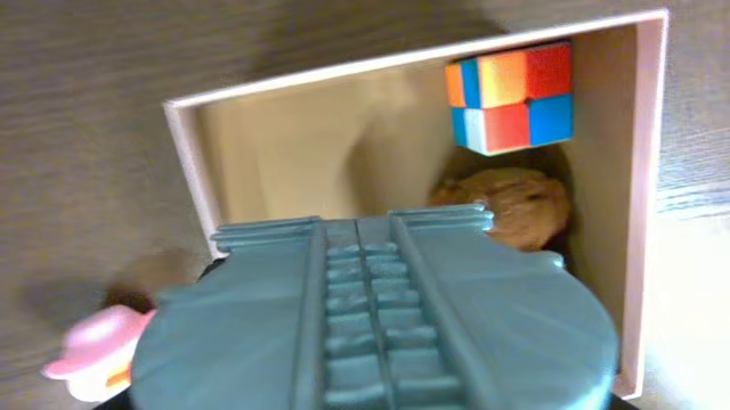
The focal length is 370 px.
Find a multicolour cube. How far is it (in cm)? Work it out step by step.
Position in the image: (510, 85)
Opposite edges: (452, 111), (571, 90)
Apparent size = sqrt((571 - 452)^2 + (111 - 90)^2) = 121 px
Real size ≈ 6.5 cm
Distance from the camera = focal length * real size / apparent size = 370 * 6.5 / 121 = 19.9 cm
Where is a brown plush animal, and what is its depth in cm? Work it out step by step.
Position in the image: (526, 198)
Opposite edges: (464, 179), (563, 228)
Apparent size = sqrt((563 - 464)^2 + (228 - 179)^2) = 110 px
Real size ≈ 6.0 cm
Distance from the camera = focal length * real size / apparent size = 370 * 6.0 / 110 = 20.2 cm
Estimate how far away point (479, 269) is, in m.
0.077
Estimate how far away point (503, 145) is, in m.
0.197
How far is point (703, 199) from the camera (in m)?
0.288
